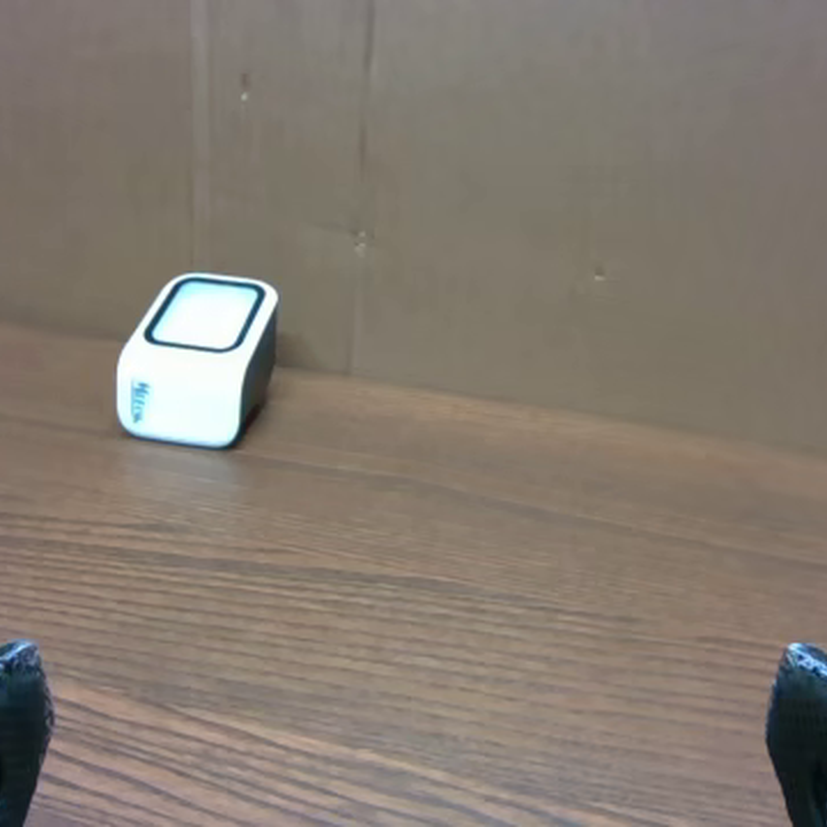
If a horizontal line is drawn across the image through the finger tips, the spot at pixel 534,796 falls below it.
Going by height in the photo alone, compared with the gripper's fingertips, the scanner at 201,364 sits higher.
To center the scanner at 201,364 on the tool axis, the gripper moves 14.0 cm to the left and 11.0 cm down.
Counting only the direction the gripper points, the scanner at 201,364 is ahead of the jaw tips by 39.9 cm.
